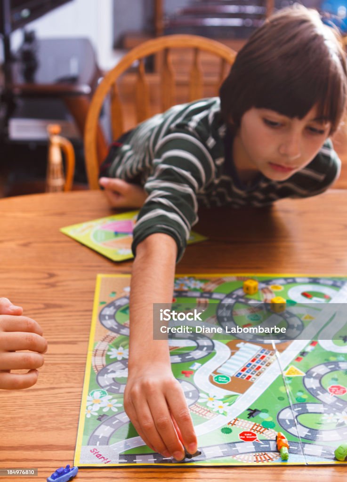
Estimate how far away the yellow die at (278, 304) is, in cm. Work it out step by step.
Endpoints: (278, 296), (278, 312)
Physical span ≈ 2.1 cm
Apparent span = 312 − 296 = 16 px
Focal length ≈ 550 px
Distance = focal length × physical span ÷ apparent span = 550 × 2.1 ÷ 16 = 72.2 cm
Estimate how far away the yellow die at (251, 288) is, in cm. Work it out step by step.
Endpoints: (250, 279), (250, 295)
Physical span ≈ 2.2 cm
Apparent span = 295 − 279 = 16 px
Distance = focal length × physical span ÷ apparent span = 550 × 2.2 ÷ 16 = 75.6 cm
